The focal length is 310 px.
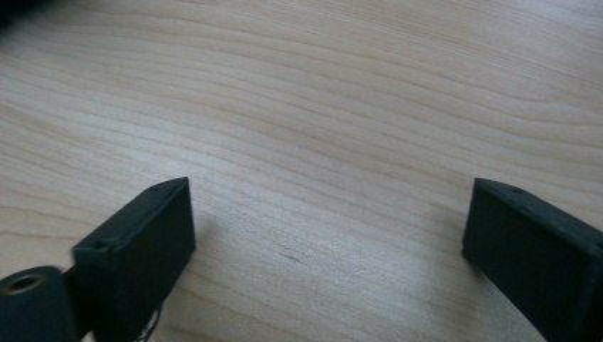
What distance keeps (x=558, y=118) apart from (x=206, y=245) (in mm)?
142

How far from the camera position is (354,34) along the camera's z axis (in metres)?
0.144

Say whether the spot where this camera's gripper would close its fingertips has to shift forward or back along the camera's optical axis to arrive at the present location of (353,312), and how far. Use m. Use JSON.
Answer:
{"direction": "back", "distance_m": 0.021}

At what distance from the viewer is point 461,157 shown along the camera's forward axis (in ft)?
0.375

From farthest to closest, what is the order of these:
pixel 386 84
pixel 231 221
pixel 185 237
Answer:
1. pixel 386 84
2. pixel 231 221
3. pixel 185 237

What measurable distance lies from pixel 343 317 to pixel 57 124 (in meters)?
0.130

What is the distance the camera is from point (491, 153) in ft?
0.377

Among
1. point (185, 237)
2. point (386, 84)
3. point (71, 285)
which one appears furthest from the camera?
point (386, 84)

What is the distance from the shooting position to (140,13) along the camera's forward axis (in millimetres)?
152

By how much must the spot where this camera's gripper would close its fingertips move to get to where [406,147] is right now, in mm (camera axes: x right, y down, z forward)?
(31, -17, 4)

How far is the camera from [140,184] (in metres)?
0.110

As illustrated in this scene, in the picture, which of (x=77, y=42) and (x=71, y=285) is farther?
(x=77, y=42)

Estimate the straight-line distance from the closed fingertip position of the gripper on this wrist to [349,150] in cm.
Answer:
1.9

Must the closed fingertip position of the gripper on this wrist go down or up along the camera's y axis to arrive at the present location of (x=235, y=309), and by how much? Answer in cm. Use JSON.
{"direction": "down", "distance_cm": 3.3}

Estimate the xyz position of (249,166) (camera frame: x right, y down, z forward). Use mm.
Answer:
(-19, -2, 113)

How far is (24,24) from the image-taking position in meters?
0.148

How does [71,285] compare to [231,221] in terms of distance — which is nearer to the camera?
[71,285]

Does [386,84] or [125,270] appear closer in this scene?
[125,270]

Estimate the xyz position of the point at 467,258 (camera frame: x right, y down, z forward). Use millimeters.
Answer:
(53, 28, 98)

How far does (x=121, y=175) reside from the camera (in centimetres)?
11.2

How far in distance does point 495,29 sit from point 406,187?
0.323 ft

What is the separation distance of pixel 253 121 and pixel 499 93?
0.102 m

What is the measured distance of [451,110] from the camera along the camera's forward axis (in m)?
0.124

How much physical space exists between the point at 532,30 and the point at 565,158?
2.75 inches

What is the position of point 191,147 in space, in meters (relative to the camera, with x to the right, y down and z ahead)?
(-0.041, -0.009, 0.117)

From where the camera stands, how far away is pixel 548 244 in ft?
0.203

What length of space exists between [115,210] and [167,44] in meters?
0.080
